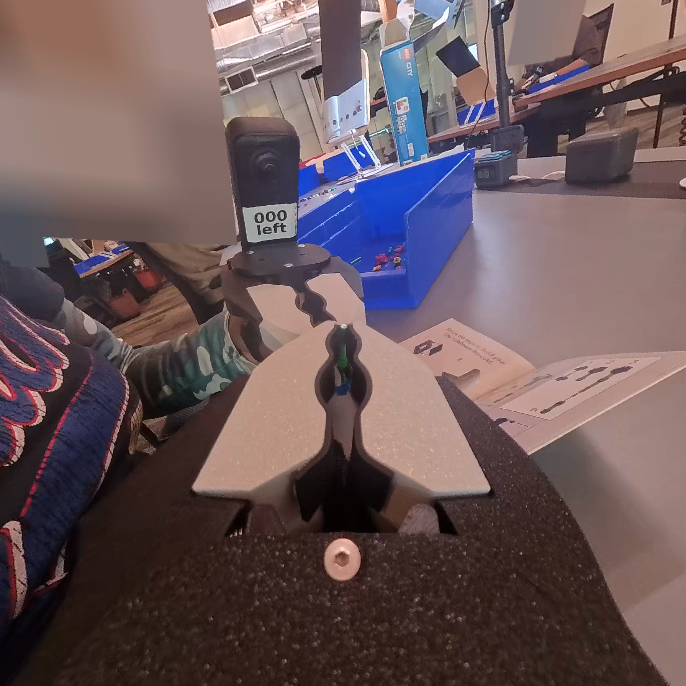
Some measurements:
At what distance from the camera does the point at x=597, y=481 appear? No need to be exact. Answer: Somewhere near 6 in.
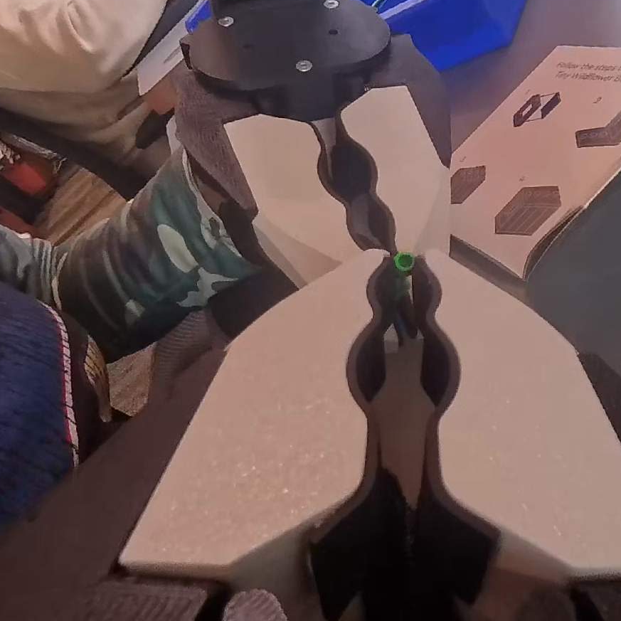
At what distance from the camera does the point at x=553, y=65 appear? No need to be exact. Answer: Somewhere near 11 in.
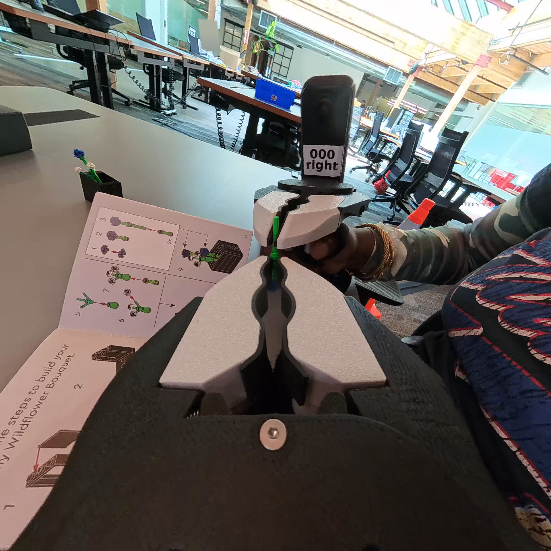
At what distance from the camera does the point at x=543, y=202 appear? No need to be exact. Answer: Somewhere near 10 in.
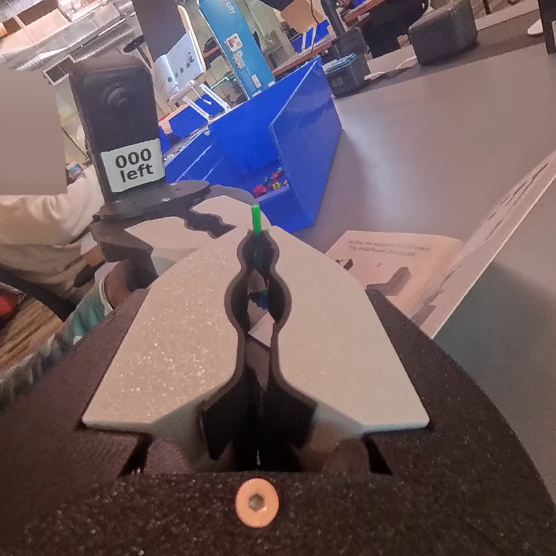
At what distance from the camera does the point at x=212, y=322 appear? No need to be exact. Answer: Somewhere near 3 in.
